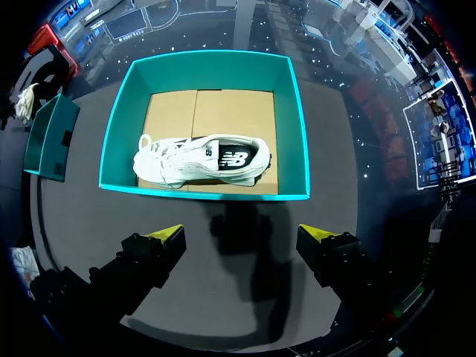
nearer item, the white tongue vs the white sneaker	The white tongue
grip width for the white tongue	0.033 m
